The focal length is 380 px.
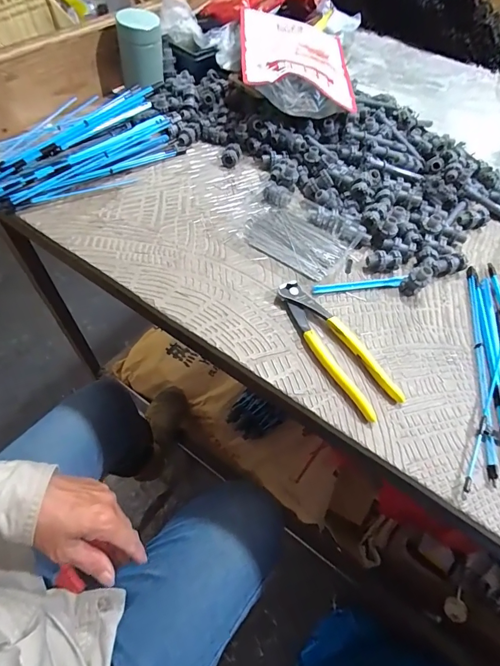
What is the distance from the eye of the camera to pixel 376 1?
792 mm

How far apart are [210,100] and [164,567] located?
25.79 inches

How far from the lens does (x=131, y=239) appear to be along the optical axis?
449 mm

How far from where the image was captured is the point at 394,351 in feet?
1.30

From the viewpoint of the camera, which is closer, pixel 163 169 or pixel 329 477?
pixel 163 169

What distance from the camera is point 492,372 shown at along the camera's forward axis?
1.255 ft

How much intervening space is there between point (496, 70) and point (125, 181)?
2.635ft

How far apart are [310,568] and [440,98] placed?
102.1 centimetres

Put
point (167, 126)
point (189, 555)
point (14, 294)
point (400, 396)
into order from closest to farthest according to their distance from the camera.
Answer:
point (400, 396) → point (189, 555) → point (167, 126) → point (14, 294)

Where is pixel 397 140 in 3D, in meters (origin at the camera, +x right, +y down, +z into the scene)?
(0.214, -0.280, 0.540)

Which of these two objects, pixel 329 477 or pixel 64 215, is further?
pixel 329 477

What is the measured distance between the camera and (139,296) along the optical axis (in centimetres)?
40.7

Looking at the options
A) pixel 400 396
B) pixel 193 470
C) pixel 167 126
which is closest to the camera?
pixel 400 396

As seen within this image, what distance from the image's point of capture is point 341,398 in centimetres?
36.1

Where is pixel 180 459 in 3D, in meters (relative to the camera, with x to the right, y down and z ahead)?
(-0.188, 0.342, 1.026)

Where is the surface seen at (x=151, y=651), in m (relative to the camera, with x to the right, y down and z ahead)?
(-0.101, 0.325, 0.392)

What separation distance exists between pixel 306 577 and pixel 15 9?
1.85 m

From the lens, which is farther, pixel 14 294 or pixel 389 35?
pixel 14 294

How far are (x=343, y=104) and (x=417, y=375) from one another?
400 millimetres

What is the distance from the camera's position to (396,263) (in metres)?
0.45

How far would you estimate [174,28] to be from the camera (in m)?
0.60

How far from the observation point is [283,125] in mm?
538

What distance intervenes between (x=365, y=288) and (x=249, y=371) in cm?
17.3
